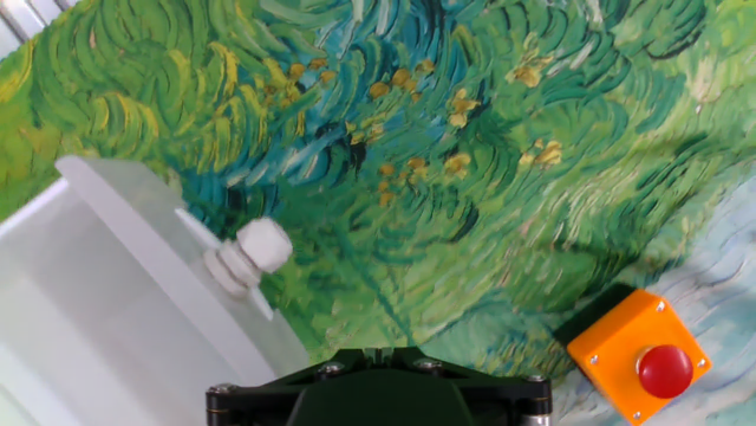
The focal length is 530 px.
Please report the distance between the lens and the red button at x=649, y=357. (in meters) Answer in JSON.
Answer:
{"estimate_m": 0.383}
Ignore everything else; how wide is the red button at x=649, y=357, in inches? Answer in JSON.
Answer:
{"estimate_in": 1.5}
